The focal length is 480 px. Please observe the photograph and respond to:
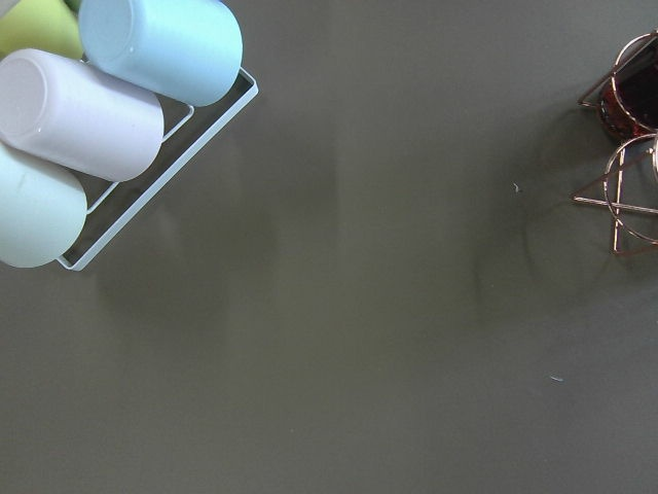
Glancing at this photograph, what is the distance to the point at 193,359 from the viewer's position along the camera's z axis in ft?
1.32

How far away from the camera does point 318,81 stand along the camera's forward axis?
0.44m

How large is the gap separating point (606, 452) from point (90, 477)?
0.42 metres

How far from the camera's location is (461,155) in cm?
42.7

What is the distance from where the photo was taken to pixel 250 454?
38.9 centimetres

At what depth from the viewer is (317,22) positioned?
0.45 m

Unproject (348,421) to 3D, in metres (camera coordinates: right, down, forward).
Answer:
(0.015, 0.141, 0.392)

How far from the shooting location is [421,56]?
0.44 m

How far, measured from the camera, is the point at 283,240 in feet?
1.37

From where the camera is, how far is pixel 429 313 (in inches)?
15.97

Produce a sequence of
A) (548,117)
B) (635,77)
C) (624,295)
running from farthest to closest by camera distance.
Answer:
(548,117), (624,295), (635,77)

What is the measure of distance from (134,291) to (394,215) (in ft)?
0.77

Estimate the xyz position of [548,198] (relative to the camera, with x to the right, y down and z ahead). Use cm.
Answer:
(19.2, -4.5, 42.0)

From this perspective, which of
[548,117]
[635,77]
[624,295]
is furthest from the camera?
[548,117]

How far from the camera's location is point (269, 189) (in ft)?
1.40

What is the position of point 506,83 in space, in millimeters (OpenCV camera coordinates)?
(162, -152, 438)

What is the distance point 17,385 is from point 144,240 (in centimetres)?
15.9

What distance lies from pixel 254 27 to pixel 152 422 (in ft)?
1.20

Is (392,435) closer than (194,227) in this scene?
Yes

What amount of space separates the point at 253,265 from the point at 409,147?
0.570 feet

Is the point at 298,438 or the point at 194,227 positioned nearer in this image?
the point at 298,438

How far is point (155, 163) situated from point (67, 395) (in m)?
0.21

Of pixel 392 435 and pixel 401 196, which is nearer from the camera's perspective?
pixel 392 435
